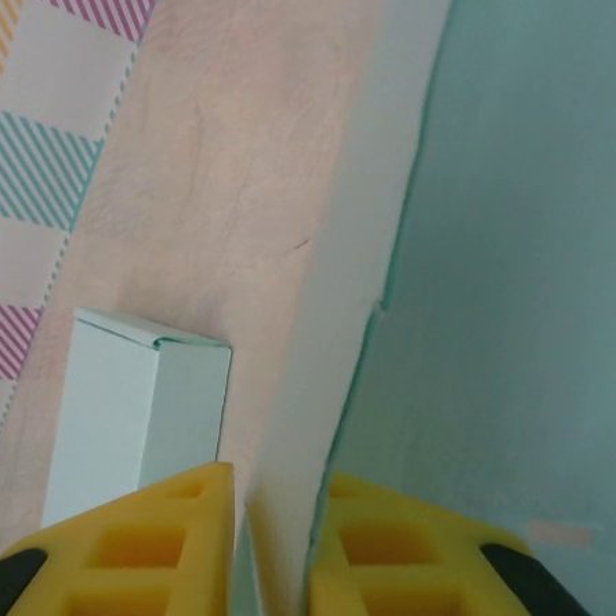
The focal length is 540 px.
Query: From the fingertips, how far forward (along the gripper axis) is the folded box @ <133, 423>?
Result: Approx. 12.7 cm.
Query: For the paper box @ <554, 258>, what's the left/right correction for the gripper?
Result: Right: 8.4 cm.
Query: My fingers vs the folded box @ <133, 423>: how far apart, left to right?
Result: Left: 5.7 cm.
Query: Robot, how far forward along the gripper's pointing direction is the paper box @ <554, 258> from your fingertips?
Result: Approx. 7.2 cm.
